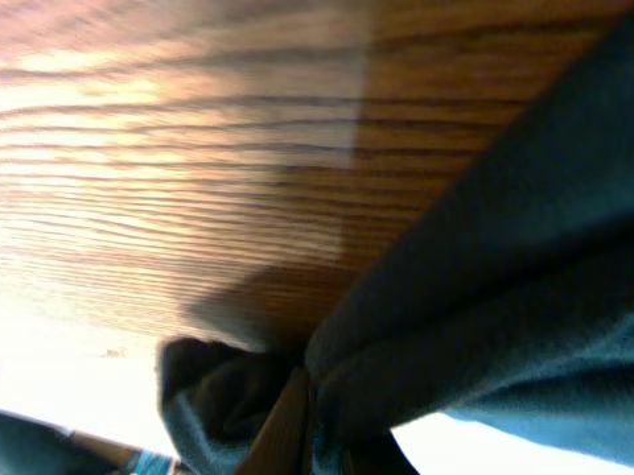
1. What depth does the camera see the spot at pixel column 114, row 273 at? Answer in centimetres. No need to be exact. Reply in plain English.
18 cm.
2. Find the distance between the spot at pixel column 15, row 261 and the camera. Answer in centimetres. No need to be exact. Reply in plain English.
About 20 cm.
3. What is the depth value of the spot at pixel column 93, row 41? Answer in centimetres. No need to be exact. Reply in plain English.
Roughly 9 cm from the viewpoint.
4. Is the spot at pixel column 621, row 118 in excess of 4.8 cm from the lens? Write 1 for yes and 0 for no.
1
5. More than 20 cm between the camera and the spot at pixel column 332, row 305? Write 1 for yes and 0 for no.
0
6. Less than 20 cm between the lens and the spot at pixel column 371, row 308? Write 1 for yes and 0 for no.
1
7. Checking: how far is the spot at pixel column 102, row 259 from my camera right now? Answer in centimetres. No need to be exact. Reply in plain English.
About 17 cm from the camera.
